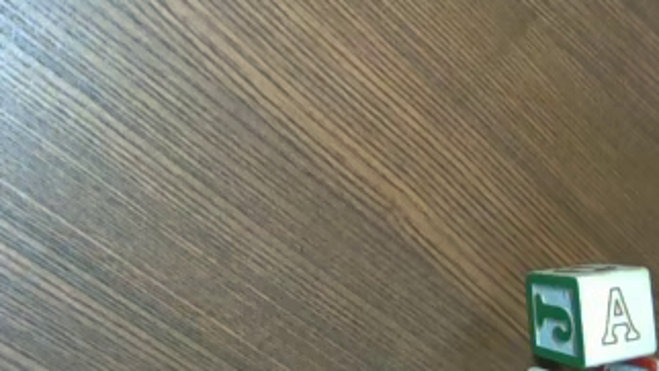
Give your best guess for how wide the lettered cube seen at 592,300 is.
4.1 cm.
